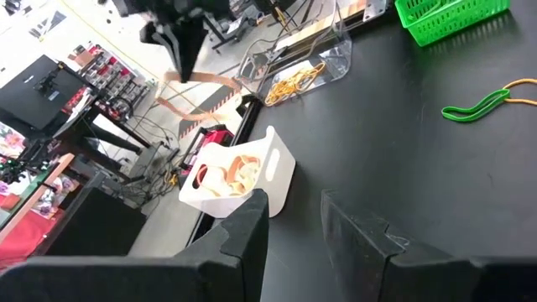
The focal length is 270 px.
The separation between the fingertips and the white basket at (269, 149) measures 319 mm.
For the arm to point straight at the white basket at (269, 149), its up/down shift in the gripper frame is 85 mm down.
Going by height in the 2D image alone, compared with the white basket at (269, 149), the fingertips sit lower.
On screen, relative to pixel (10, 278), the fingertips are higher.
